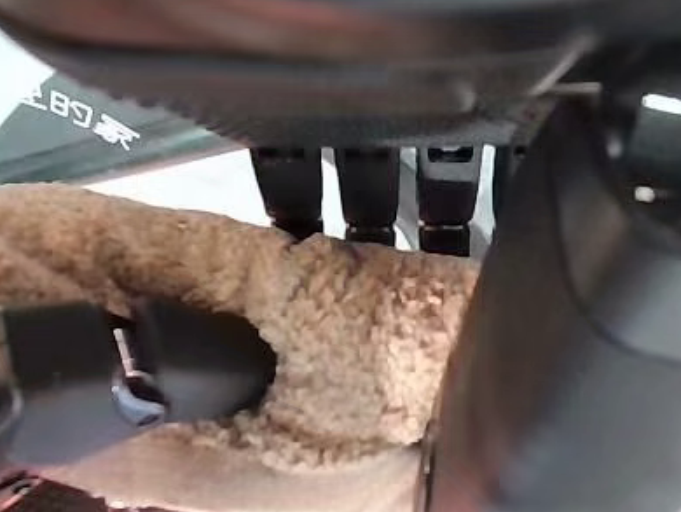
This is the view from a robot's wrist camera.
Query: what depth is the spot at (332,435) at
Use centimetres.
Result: 12.3
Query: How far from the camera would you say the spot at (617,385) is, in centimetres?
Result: 5.4
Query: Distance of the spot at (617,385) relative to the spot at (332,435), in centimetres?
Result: 8.1
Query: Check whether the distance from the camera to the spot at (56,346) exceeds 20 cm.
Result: no
